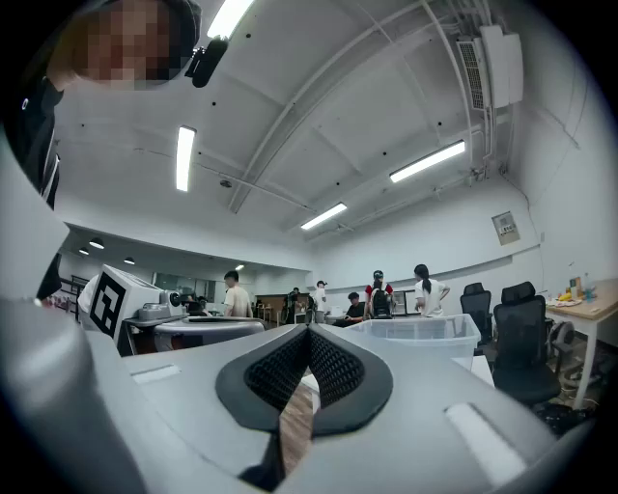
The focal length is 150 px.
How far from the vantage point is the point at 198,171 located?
2.280 m

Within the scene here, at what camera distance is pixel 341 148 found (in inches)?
79.10

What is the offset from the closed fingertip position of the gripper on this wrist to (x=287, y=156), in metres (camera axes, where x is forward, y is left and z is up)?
(2.122, 0.370, 1.658)

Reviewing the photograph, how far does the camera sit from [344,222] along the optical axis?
151.56 inches

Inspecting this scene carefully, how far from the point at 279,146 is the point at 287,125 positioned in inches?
12.70

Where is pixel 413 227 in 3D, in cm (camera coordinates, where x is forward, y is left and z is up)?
(279.2, -230.1, 51.2)

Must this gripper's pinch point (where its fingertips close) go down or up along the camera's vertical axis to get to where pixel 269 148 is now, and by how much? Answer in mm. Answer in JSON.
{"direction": "up", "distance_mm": 1745}

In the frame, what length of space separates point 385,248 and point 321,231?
6.483 ft

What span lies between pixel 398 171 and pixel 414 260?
1.919m

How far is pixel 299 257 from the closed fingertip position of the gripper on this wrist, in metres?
4.557

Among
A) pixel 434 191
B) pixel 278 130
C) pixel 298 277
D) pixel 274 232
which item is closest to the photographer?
pixel 278 130

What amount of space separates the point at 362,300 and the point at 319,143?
11.888ft

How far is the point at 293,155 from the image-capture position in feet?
7.297

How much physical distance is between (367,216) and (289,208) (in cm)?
196.5

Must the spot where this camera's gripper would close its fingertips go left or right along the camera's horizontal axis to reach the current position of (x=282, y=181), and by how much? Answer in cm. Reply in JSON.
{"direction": "left", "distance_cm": 54.0}

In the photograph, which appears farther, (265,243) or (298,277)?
(298,277)

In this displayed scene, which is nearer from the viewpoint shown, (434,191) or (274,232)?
(434,191)

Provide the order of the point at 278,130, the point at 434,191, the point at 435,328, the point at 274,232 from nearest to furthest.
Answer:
1. the point at 435,328
2. the point at 278,130
3. the point at 434,191
4. the point at 274,232

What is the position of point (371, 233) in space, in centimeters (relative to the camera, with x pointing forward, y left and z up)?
(361.0, -161.3, 42.7)

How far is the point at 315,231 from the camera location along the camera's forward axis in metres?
4.652

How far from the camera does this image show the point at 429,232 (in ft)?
8.269

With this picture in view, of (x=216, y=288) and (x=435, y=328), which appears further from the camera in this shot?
(x=216, y=288)

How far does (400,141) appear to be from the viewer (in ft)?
5.902

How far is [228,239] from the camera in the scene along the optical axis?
10.756ft

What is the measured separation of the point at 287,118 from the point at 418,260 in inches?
137.29

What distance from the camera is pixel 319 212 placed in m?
3.252

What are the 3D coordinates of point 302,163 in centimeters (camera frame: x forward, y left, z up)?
(238.5, 11.8, 156.1)
